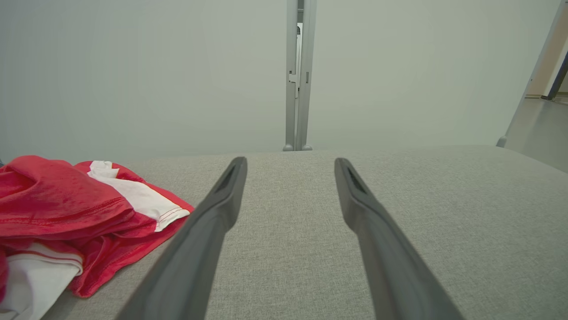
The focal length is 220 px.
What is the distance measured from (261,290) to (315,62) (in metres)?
0.650

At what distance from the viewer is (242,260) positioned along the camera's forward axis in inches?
9.17

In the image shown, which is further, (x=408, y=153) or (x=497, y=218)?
(x=408, y=153)

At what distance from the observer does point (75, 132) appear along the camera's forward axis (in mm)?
687

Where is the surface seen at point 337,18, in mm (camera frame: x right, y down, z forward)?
(162, -402, 639)

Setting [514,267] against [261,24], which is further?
[261,24]

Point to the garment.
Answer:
(76, 213)

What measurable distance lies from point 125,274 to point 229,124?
0.582m

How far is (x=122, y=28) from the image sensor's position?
0.585 metres

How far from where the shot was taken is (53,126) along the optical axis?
0.666 m

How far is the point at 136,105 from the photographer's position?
0.680 metres

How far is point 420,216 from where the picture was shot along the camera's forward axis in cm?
29.2

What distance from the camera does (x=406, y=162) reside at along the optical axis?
1.442 ft

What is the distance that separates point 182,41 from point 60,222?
592 millimetres

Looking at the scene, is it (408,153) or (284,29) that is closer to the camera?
(408,153)

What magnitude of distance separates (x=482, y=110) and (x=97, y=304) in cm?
122.1

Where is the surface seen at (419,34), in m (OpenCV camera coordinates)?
(0.440, -0.384, 0.689)

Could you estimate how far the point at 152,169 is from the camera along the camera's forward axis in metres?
0.410
